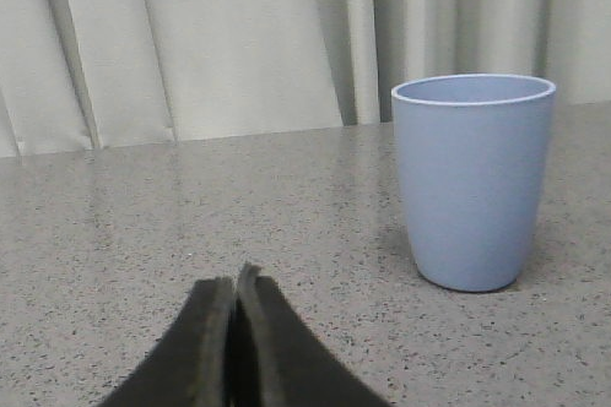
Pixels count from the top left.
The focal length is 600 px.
- how long the blue cup @ x=474, y=182 is? Measure in cm. Reply in plain English.
- close to 12.3 centimeters
- What's the distance from my viewpoint to the blue cup @ x=474, y=182? Measure in cm. Reply in plain English.
- About 29.3 centimeters from the camera.
